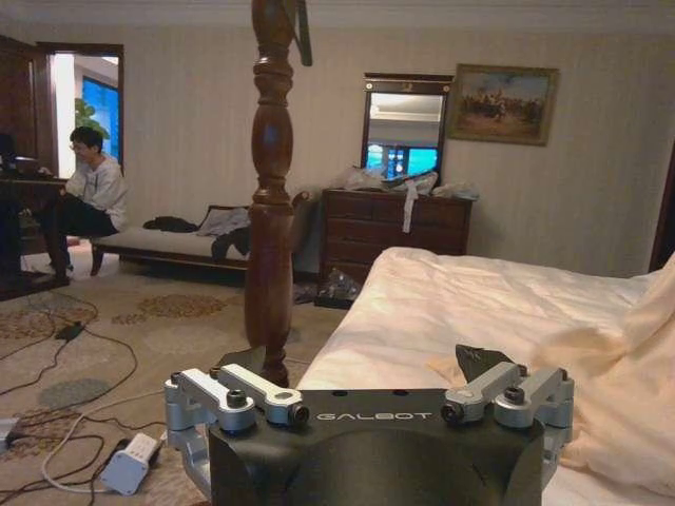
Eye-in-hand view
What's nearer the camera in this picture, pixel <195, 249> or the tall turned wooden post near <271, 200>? The tall turned wooden post near <271, 200>.
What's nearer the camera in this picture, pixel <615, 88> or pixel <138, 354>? Pixel <138, 354>.
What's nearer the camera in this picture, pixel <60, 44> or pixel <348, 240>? Pixel <348, 240>.
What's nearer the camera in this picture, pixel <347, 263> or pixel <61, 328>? Pixel <61, 328>.
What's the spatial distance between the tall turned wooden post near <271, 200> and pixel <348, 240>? 2.6 metres.
